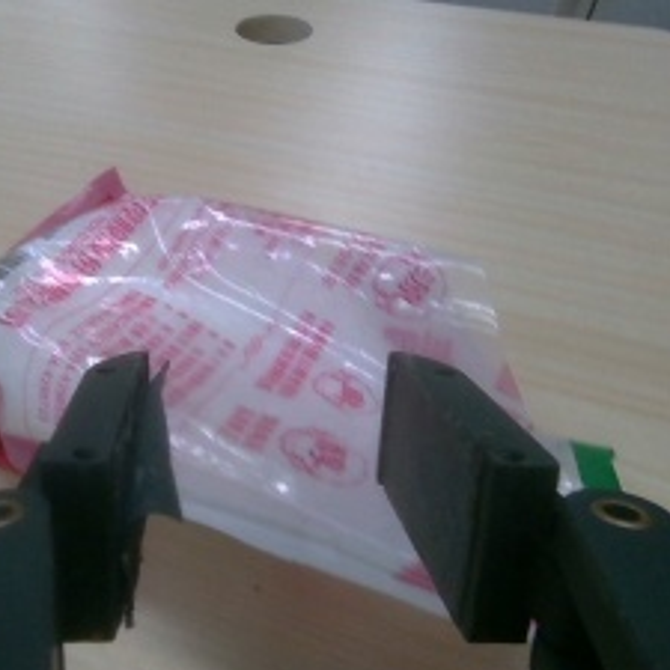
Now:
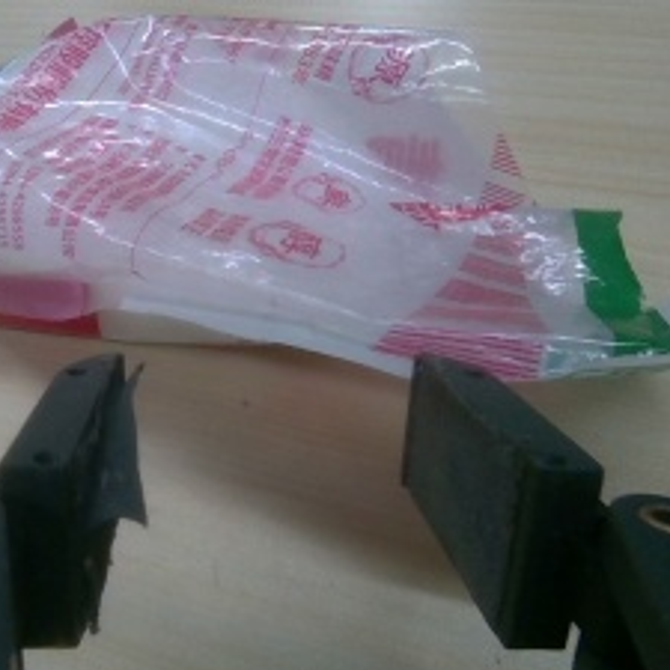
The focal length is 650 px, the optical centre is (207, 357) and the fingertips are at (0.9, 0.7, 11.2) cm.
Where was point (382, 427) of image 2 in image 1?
[392, 633]
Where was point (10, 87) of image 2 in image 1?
[59, 256]
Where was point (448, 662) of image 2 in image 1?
out of view
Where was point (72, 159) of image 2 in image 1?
[114, 339]
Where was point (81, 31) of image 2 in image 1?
[130, 204]
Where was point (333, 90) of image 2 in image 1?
[359, 298]
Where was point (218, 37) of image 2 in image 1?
[257, 228]
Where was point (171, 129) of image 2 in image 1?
[203, 312]
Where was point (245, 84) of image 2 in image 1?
[277, 278]
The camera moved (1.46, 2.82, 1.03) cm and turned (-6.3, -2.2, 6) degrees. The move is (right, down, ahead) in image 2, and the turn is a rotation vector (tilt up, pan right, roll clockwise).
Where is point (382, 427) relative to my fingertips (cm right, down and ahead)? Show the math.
In image 1: (392, 633)
Lens distortion: small
Corrected for the turn = (392, 633) rotated by (6.3, 2.2, -6) degrees = (435, 534)
Parallax in y = 534 − 427 = 107 px
Pixels from centre = 534 − 357 = 177 px
Depth = (focal length × move down − pixels from centre × move ahead) / parallax = (650 × 2.82 − 177 × 1.03) / 107 = (1833 − 182.31) / 107 = 1650.69 / 107 = 15.4 cm
Right of the camera = (x − centre x) × depth / focal length = (382 − 207) × 15.4 / 650 = 4.1 cm
Down from the camera = (y − centre y) × depth / focal length = (427 − 357) × 15.4 / 650 = 1.7 cm
From the fingertips = (right, down, depth) − fingertips = (4.1, 1.7, 15.4) − (0.9, 0.7, 11.2) = (3.2, 1.0, 4.2) cm
Would closing now pinch that exact spot? no
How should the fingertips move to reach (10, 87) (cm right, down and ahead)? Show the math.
In image 1: (59, 256)
Lens distortion: small
Corrected for the turn = (59, 256) rotated by (6.3, 2.2, -6) degrees = (68, 198)
Parallax in y = 198 − 87 = 111 px
Pixels from centre = 198 − 357 = -159 px
Depth = (focal length × move down − pixels from centre × move ahead) / parallax = (650 × 2.82 − (-159) × 1.03) / 111 = (1833 − (-163.77)) / 111 = 1996.77 / 111 = 18.0 cm
Right of the camera = (x − centre x) × depth / focal length = (10 − 207) × 18.0 / 650 = -5.5 cm
Down from the camera = (y − centre y) × depth / focal length = (87 − 357) × 18.0 / 650 = -7.5 cm
From the fingertips = (right, down, depth) − fingertips = (-5.5, -7.5, 18.0) − (0.9, 0.7, 11.2) = (-6.4, -8.2, 6.8) cm
Would closing now pinch that exact spot? no
